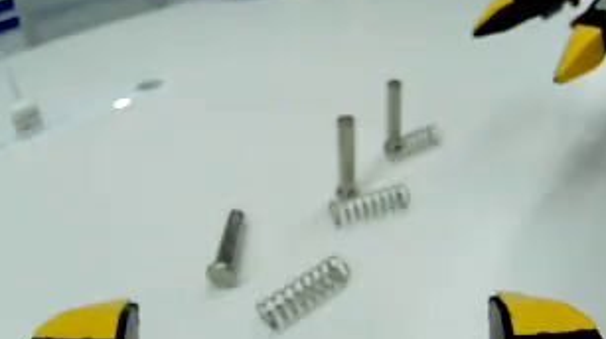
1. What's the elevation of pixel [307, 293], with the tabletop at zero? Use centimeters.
0.0
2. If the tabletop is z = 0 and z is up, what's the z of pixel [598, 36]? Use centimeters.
11.0
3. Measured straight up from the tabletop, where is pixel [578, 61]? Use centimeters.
9.5
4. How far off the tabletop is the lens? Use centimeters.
17.4
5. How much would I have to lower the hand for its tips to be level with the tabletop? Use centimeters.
7.3
